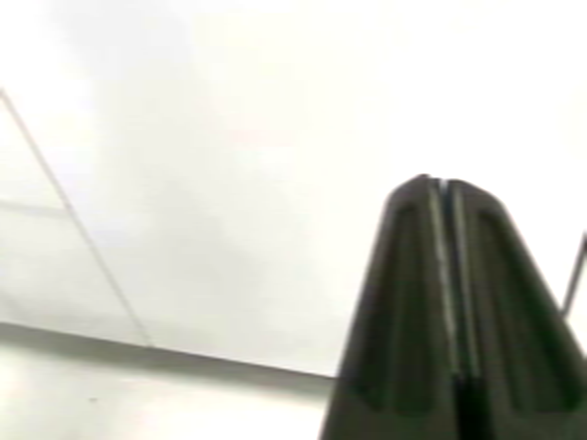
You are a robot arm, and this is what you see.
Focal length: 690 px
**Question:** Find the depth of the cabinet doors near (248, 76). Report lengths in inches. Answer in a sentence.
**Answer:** Judging by eye, the cabinet doors near (248, 76) are 16.0 in from the camera.

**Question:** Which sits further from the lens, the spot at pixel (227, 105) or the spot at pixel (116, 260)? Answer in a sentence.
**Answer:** Measured from the camera, the farther of the spot at pixel (116, 260) and the spot at pixel (227, 105) is the spot at pixel (116, 260).

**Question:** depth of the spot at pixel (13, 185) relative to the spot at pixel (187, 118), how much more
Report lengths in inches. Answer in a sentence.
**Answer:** Along the optical axis, the spot at pixel (13, 185) is offset behind the spot at pixel (187, 118) by 4.3 in.

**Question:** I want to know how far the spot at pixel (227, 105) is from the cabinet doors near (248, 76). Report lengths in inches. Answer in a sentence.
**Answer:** Measured point to point, the spot at pixel (227, 105) and the cabinet doors near (248, 76) are 1.2 in apart.

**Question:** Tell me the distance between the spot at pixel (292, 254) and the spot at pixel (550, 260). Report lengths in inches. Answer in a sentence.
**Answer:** The estimated distance from the spot at pixel (550, 260) to the spot at pixel (292, 254) is 7.6 in.

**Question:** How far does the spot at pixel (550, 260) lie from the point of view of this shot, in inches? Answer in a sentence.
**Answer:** The estimated depth of the spot at pixel (550, 260) from the camera is 18.3 in.

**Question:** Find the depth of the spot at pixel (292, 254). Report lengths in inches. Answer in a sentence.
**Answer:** The camera is separated from the spot at pixel (292, 254) by 21.0 in.

